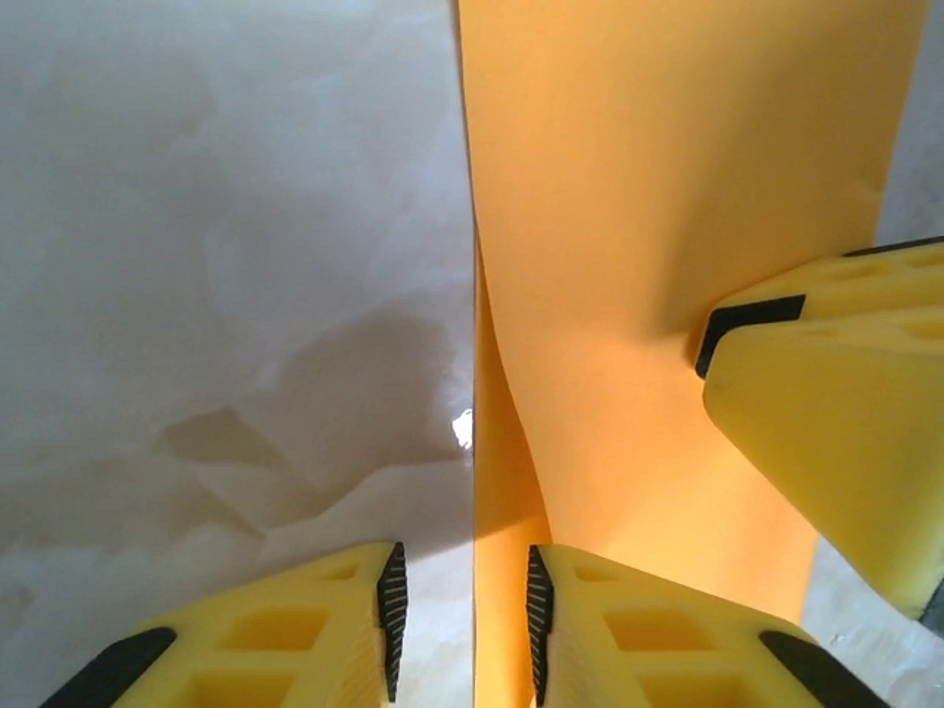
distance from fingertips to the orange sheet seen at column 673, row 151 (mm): 77
